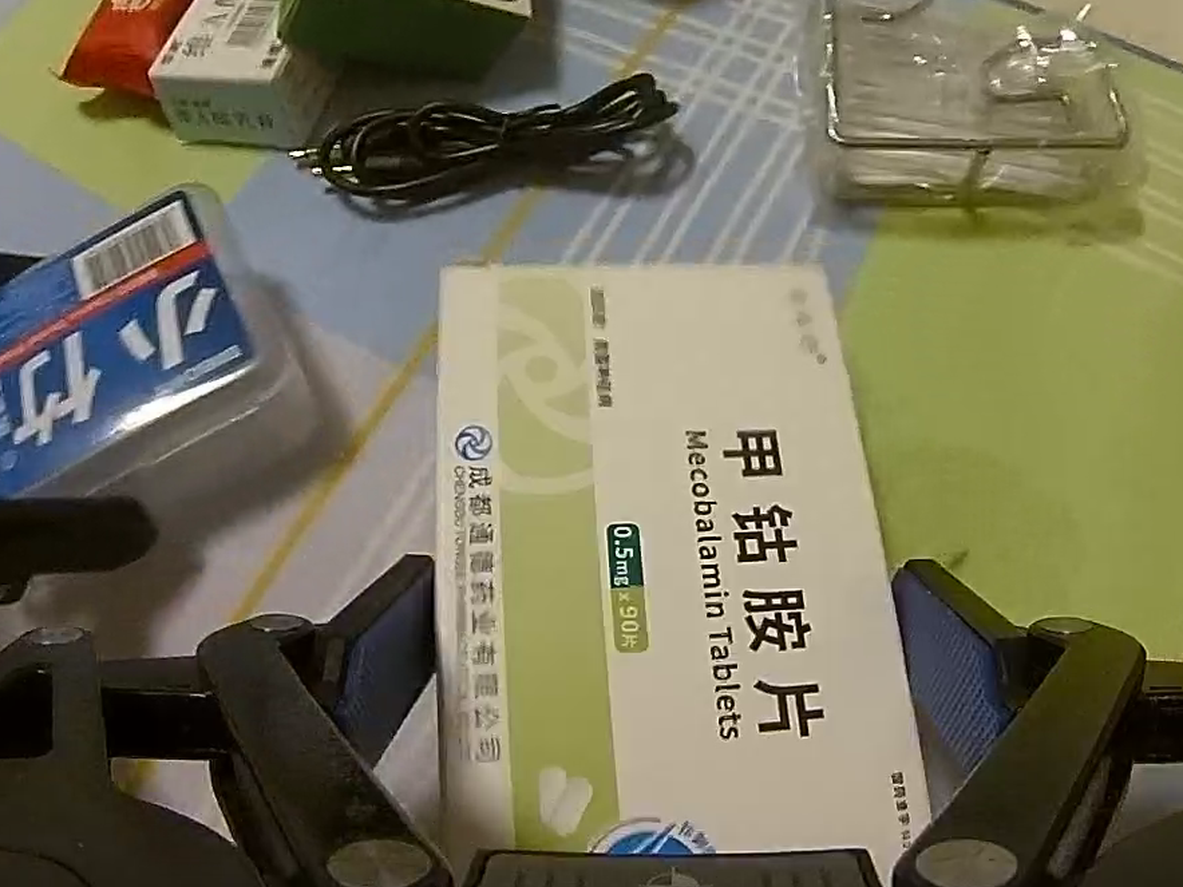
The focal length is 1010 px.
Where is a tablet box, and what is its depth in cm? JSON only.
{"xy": [675, 550], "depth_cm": 13.0}
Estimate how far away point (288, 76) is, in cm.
22.3
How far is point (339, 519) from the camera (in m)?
0.193
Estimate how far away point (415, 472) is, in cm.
19.8
